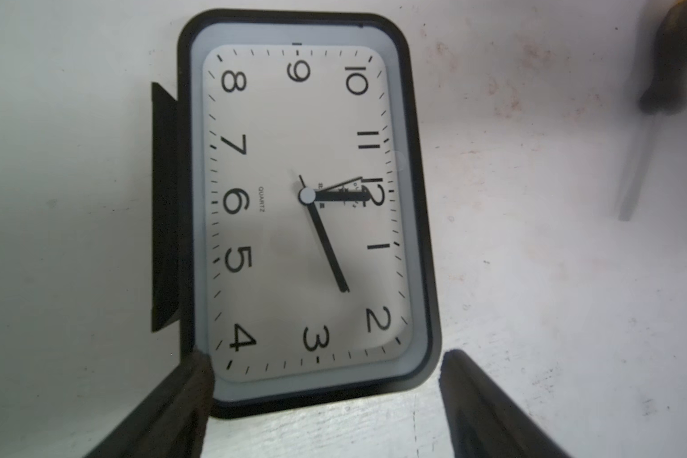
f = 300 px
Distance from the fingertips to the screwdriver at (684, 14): 291 mm.
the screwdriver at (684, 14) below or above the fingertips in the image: Above.
